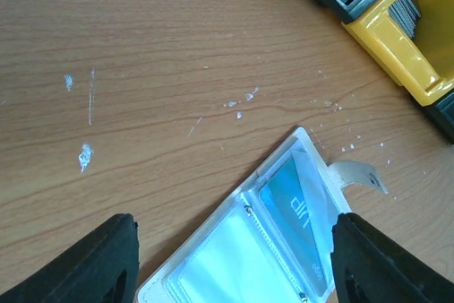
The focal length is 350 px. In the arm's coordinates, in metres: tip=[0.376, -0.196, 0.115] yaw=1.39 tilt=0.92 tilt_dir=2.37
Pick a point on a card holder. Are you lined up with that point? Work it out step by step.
Card holder: pixel (254, 264)
Spot straight below the gripper: (113, 223)
Gap right in the image ≈ 0.082 m
Gap up in the image ≈ -0.025 m
Image right, in the arm's axes = (cos(yaw), sin(yaw)) = (cos(1.39), sin(1.39)) = (0.180, 0.984)
Image up, in the arm's axes = (-sin(yaw), cos(yaw)) = (-0.984, 0.180)
Move = gap right × image right + gap up × image up = 0.082 × (0.180, 0.984) + (-0.025) × (-0.984, 0.180) = (0.039, 0.076) m
Target = tip + move = (0.376, -0.196) + (0.039, 0.076) = (0.415, -0.120) m
Distance to move = √(0.039² + 0.076²) = 0.085 m
Lined up (within 0.02 m)? 0.085 ≥ 0.02, so no
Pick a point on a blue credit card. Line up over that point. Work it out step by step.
Blue credit card: pixel (280, 195)
Spot straight below the gripper: (113, 223)
Gap right in the image ≈ 0.104 m
Gap up in the image ≈ 0.016 m
Image right, in the arm's axes = (cos(yaw), sin(yaw)) = (cos(1.39), sin(1.39)) = (0.180, 0.984)
Image up, in the arm's axes = (-sin(yaw), cos(yaw)) = (-0.984, 0.180)
Move = gap right × image right + gap up × image up = 0.104 × (0.180, 0.984) + 0.016 × (-0.984, 0.180) = (0.003, 0.105) m
Target = tip + move = (0.376, -0.196) + (0.003, 0.105) = (0.379, -0.091) m
Distance to move = √(0.003² + 0.105²) = 0.105 m
Lined up before moving (within 0.02 m)? 0.105 ≥ 0.02, so no
